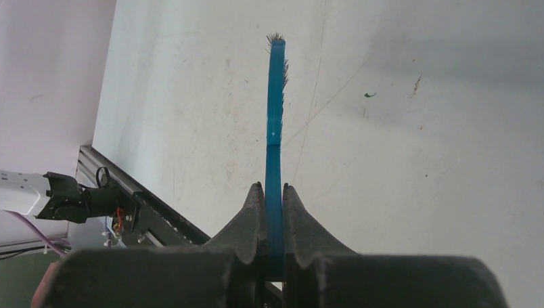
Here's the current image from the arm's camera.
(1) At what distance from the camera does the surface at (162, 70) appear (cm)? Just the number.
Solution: 57.9
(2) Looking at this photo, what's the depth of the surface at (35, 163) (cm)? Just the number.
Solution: 78.9
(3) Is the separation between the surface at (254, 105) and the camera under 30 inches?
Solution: yes
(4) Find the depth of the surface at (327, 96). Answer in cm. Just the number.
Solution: 33.3
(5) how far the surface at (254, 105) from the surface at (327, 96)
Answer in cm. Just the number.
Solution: 11.7
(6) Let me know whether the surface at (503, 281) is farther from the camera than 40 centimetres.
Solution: no
